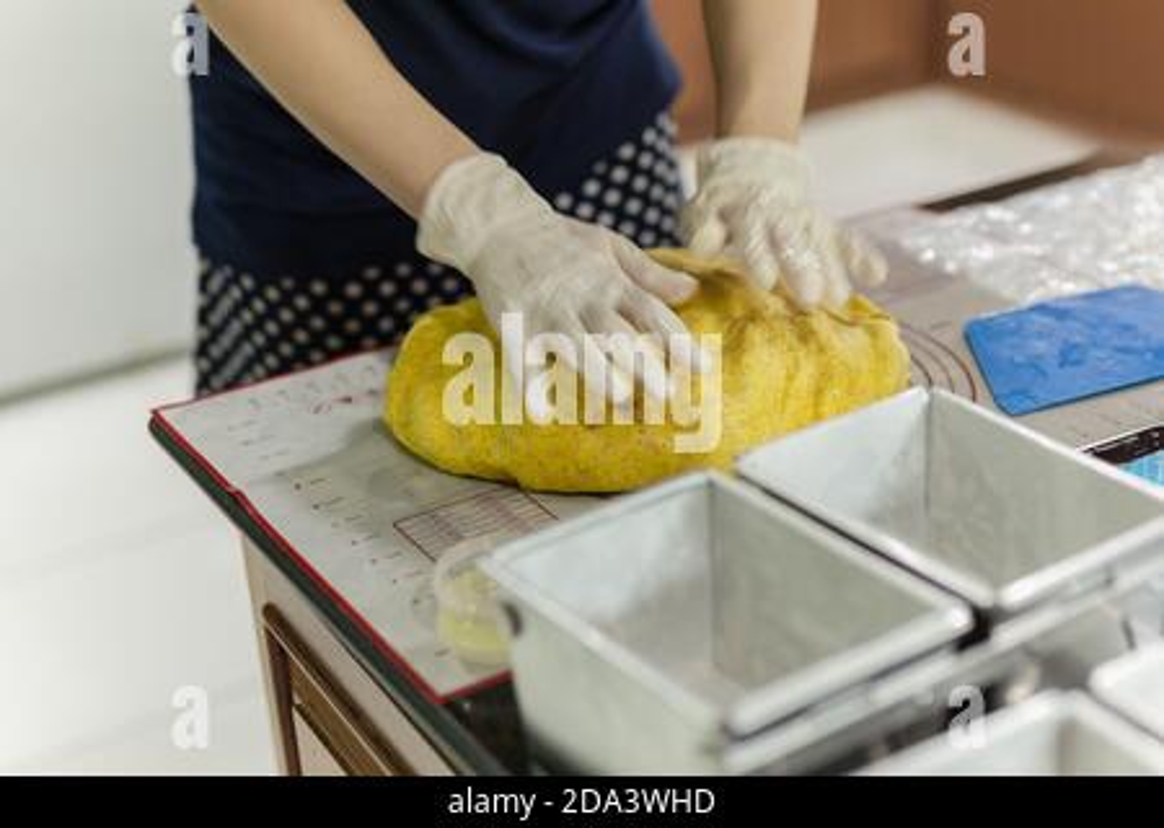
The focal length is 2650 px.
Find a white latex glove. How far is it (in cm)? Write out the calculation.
Position in the image: (554, 275)
Edge pixels: (433, 187), (694, 371)
Apparent span = sqrt((694 - 433)^2 + (371 - 187)^2) = 319 px
Physical span ≈ 19.2 cm
Depth = focal length * physical span / apparent span = 2650 * 19.2 / 319 = 159.5 cm
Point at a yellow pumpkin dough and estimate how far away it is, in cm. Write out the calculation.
Position in the image: (640, 454)
Edge pixels: (397, 433), (904, 350)
Apparent span = sqrt((904 - 397)^2 + (433 - 350)^2) = 514 px
Physical span ≈ 31.1 cm
Depth = focal length * physical span / apparent span = 2650 * 31.1 / 514 = 160.3 cm
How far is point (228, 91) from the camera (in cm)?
190.8
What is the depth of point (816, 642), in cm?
135.7
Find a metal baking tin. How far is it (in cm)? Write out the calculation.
Position in the image: (697, 624)
Edge pixels: (516, 645), (960, 604)
Apparent span = sqrt((960 - 516)^2 + (645 - 604)^2) = 446 px
Physical span ≈ 22.9 cm
Depth = focal length * physical span / apparent span = 2650 * 22.9 / 446 = 136.1 cm
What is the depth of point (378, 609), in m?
1.478
